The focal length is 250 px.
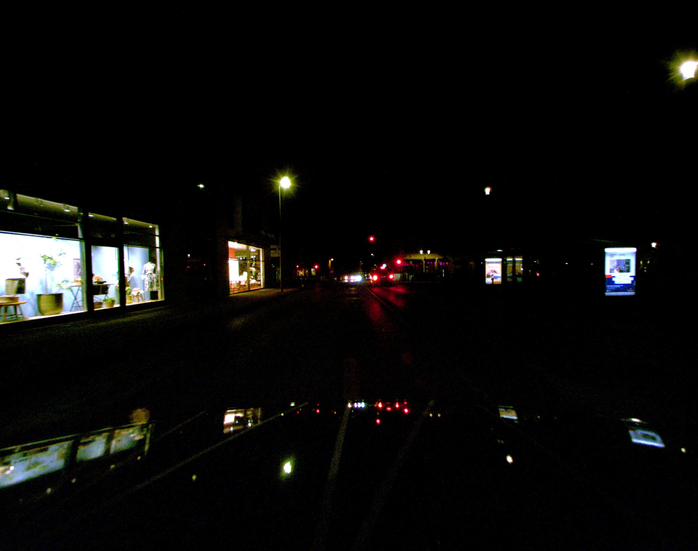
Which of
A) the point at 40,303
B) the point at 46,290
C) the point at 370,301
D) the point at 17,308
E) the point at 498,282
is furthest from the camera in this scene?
the point at 498,282

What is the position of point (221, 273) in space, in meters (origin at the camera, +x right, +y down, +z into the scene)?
(-7.87, -0.28, 15.01)

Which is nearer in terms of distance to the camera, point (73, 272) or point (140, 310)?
point (73, 272)

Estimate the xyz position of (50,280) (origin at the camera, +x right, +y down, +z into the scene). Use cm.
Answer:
(-905, 7, 739)

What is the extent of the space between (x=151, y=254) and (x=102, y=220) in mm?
2404

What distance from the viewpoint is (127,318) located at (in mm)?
8544

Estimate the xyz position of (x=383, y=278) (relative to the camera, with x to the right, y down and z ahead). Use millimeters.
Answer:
(3271, 36, 24002)

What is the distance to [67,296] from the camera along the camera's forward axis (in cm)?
780

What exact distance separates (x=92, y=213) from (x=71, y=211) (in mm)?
985

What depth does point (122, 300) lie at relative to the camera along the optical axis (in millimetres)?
8704

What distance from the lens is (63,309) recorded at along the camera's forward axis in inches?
300

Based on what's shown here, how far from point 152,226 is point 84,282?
3.37 meters

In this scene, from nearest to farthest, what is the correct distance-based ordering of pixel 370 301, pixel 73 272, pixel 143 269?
pixel 73 272 < pixel 143 269 < pixel 370 301

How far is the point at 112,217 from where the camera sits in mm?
8441

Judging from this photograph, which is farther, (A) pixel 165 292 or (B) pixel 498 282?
(B) pixel 498 282

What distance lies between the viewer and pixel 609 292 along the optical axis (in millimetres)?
9644

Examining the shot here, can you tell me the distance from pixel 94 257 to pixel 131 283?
1646mm

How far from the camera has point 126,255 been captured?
32.1 feet

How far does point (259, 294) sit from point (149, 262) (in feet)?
22.4

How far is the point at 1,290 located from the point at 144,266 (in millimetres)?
4367

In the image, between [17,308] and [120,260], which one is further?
[120,260]

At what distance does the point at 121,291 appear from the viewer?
870 centimetres

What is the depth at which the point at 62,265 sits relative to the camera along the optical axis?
7.69 metres
